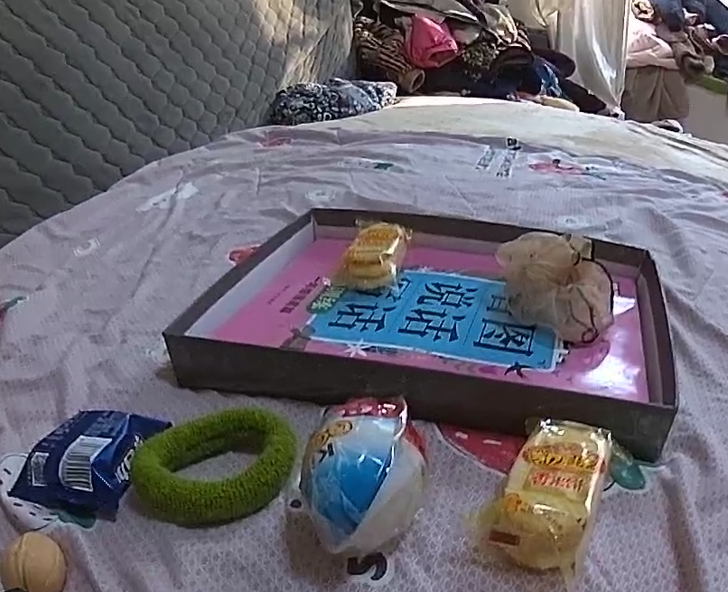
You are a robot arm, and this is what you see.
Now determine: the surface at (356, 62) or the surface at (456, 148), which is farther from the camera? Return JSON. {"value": "surface at (356, 62)"}
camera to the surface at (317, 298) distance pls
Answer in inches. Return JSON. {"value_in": 16.6}
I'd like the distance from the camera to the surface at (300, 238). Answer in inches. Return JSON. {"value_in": 19.7}
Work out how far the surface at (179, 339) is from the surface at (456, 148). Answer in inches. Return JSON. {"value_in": 24.8}
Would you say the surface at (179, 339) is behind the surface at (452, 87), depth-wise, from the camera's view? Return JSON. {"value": false}
